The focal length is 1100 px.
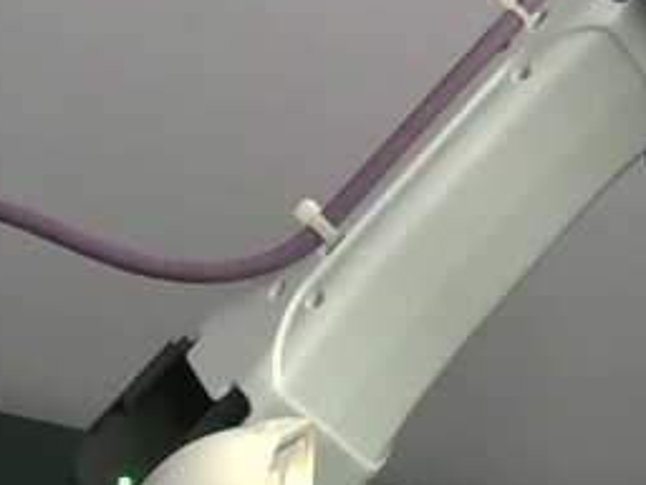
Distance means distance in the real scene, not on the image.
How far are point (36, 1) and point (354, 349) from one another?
2.127 ft

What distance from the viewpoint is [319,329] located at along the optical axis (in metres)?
0.328

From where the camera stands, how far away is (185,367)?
13.86 inches

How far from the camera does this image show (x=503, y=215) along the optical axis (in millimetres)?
338

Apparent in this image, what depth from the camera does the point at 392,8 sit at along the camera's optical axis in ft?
2.629

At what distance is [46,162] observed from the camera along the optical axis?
0.924 meters

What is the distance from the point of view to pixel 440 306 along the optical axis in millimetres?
339

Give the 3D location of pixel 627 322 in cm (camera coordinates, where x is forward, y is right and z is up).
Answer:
(80.8, 22.5, -5.8)

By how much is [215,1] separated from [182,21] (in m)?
0.032

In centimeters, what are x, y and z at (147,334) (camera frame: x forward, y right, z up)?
(93.6, -14.4, -7.5)

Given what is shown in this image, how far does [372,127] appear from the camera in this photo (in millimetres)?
828

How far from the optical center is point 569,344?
0.827 meters

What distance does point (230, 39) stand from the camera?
33.34 inches

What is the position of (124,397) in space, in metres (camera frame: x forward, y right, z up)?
(0.366, -0.063, -0.049)

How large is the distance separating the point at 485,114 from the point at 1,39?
2.188 feet

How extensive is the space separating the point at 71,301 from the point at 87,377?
0.067 metres
